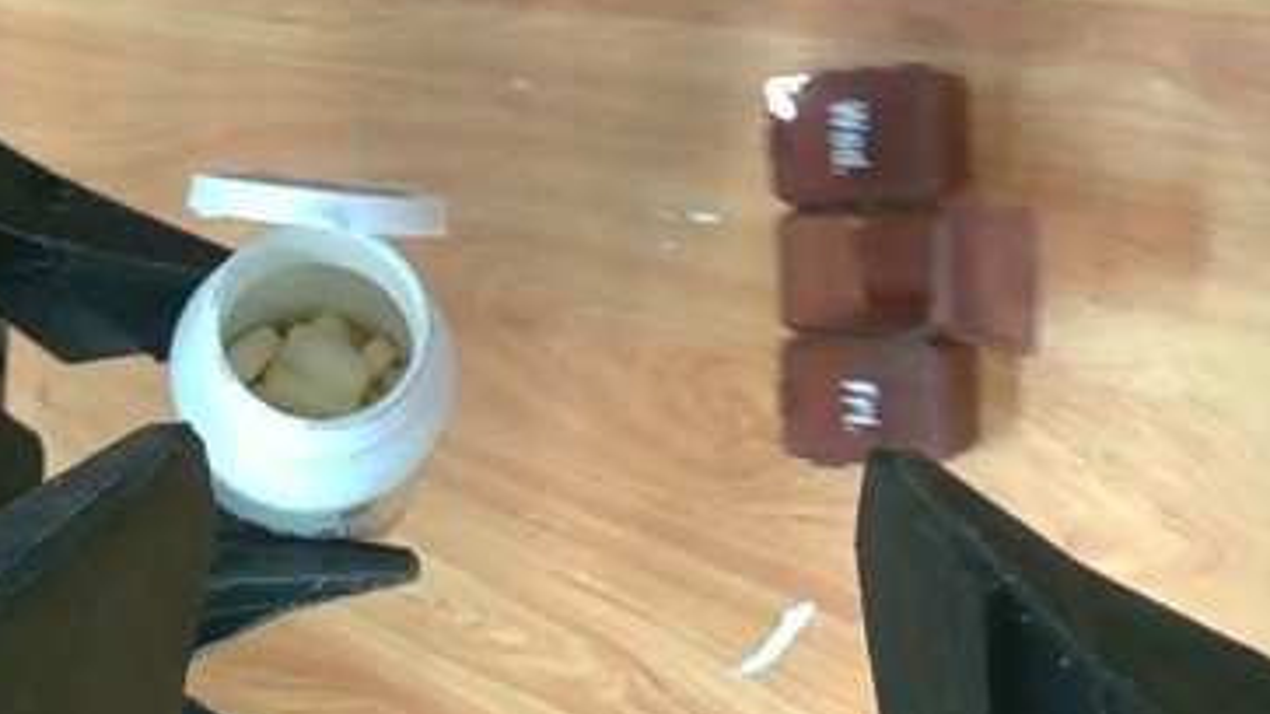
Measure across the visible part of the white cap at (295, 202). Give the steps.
Actual span: about 4.2 cm
Endpoints: (190, 194), (444, 215)
Span in the image = sqrt((444 - 190)^2 + (215 - 194)^2) = 255 px
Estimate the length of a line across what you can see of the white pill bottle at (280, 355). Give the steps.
Actual span: about 4.7 cm
Endpoints: (174, 348), (453, 368)
Span in the image = sqrt((453 - 174)^2 + (368 - 348)^2) = 280 px
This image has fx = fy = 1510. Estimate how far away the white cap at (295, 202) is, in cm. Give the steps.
Distance from the camera = focal length * actual span / span in the image = 1510 * 4.2 / 255 = 24.9 cm
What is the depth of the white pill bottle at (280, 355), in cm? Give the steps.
Distance from the camera = focal length * actual span / span in the image = 1510 * 4.7 / 280 = 25.3 cm
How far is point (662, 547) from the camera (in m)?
0.393
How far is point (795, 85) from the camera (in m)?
0.327
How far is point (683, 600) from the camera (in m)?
0.391
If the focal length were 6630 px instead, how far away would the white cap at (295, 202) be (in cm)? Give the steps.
Distance from the camera = focal length * actual span / span in the image = 6630 * 4.2 / 255 = 109.2 cm
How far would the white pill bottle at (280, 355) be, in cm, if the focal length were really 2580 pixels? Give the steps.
Distance from the camera = focal length * actual span / span in the image = 2580 * 4.7 / 280 = 43.3 cm
